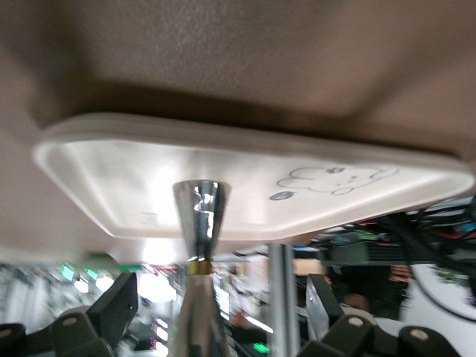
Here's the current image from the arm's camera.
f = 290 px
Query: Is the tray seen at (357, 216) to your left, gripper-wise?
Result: no
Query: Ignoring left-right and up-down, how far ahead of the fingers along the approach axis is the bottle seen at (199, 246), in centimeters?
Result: 3.6
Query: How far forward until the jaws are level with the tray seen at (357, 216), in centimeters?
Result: 8.7
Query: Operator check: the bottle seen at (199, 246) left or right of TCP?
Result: left
